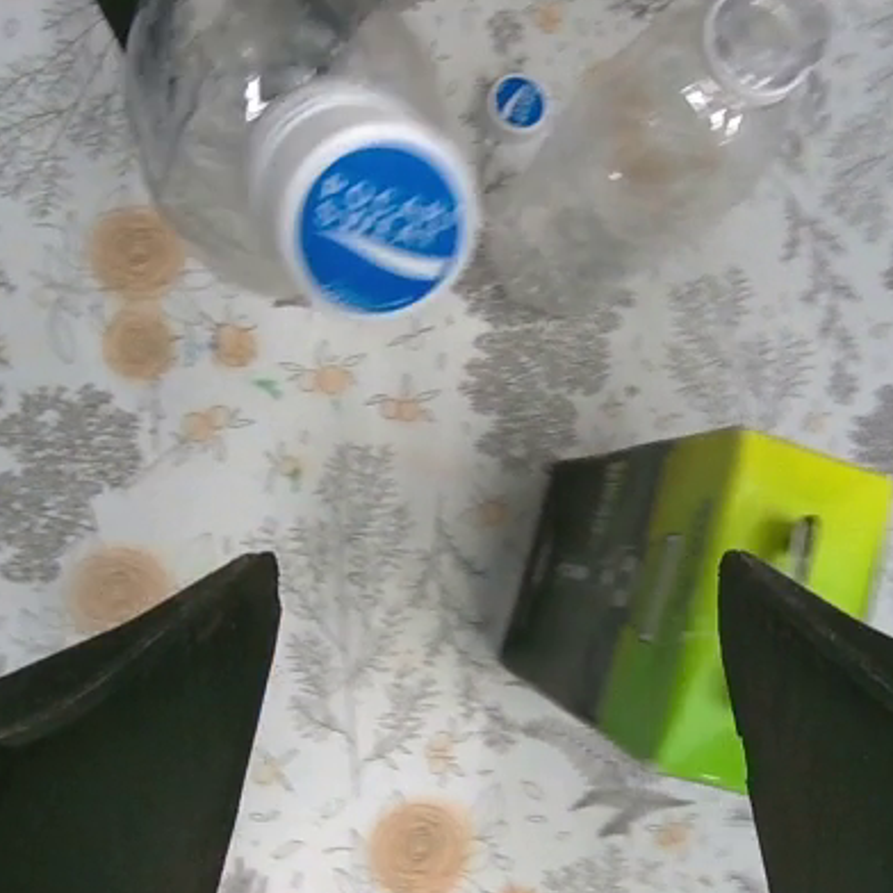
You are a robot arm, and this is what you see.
Comparing the cap @ (363, 197) with the green Gillette box @ (611, 629), the object farther away from the gripper's fingertips is the green Gillette box.
Vertical direction of the green Gillette box @ (611, 629) from the bottle @ (673, 128) in the frame: down
Horizontal move in the image needed to bring the cap @ (363, 197) to the bottle @ (673, 128): right.
the cap @ (363, 197) is the destination; in depth from the camera, the bottle @ (673, 128) goes closer
